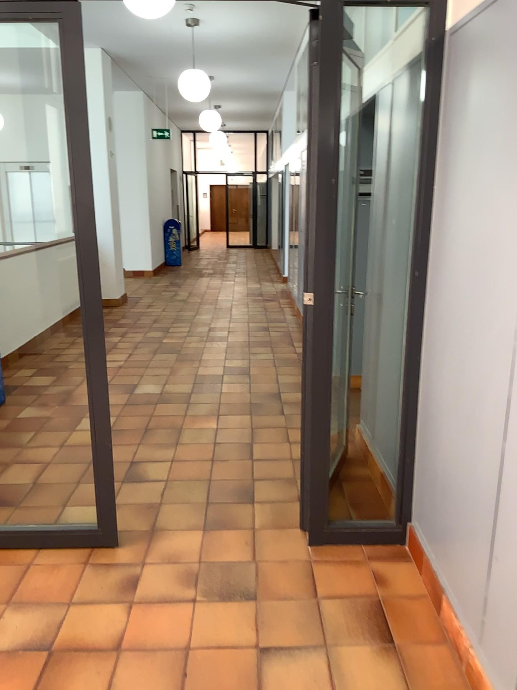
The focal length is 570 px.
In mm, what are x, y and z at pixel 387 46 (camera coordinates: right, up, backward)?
(652, 1458, -2869)

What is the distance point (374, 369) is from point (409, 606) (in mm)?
1345

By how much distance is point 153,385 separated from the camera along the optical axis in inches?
194

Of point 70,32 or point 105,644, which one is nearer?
point 105,644

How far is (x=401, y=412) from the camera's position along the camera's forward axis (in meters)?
2.73

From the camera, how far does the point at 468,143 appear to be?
1.92m

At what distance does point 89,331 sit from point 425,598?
71.4 inches

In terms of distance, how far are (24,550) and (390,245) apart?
2281 millimetres

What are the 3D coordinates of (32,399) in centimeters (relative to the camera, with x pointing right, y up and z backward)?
(-181, -49, -460)

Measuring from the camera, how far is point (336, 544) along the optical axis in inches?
105

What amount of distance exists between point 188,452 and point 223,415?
0.66 m

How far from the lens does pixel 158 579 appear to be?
95.4 inches

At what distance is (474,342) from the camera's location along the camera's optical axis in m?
1.89

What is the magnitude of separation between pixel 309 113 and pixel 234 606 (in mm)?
1999

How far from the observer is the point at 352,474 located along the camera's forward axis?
10.3 ft

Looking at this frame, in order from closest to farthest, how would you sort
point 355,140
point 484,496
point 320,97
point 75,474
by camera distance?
point 484,496, point 320,97, point 75,474, point 355,140

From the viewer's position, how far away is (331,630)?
2141 mm

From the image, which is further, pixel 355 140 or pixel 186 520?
pixel 355 140

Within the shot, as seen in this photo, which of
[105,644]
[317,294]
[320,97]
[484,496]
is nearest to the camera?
[484,496]

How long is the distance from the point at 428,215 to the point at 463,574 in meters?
1.35

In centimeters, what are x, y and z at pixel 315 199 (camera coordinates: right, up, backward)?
(24, 59, -244)

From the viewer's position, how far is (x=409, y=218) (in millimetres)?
2805
